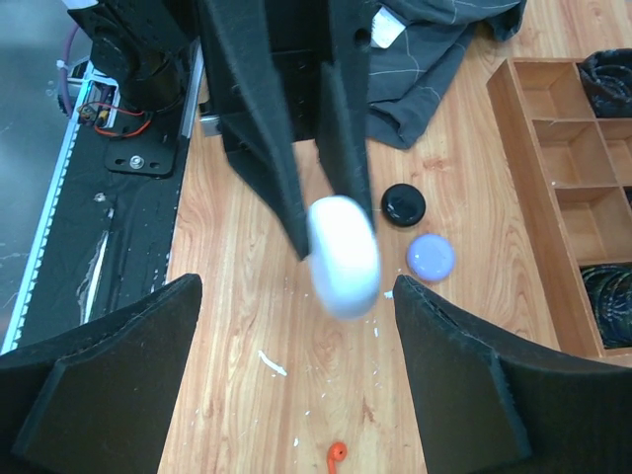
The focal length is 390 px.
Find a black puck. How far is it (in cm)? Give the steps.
Pixel: (404, 203)
Endpoints: (381, 205), (425, 205)
Size in the image = 425 - 381 = 44 px
Real size ~ 4.7 cm
Depth = focal length * real size / size in the image = 390 * 4.7 / 44 = 41.7 cm
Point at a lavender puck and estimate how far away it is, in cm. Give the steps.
Pixel: (430, 258)
Endpoints: (409, 246), (452, 268)
Size in the image = sqrt((452 - 409)**2 + (268 - 246)**2) = 48 px
Real size ~ 4.9 cm
Depth = focal length * real size / size in the image = 390 * 4.9 / 48 = 39.8 cm
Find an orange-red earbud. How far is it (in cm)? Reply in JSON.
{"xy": [338, 452], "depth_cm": 33.7}
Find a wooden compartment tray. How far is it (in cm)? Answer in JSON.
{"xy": [514, 147], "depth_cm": 45.3}
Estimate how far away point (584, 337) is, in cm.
36.8
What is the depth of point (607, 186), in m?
0.416
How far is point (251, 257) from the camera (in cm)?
39.3
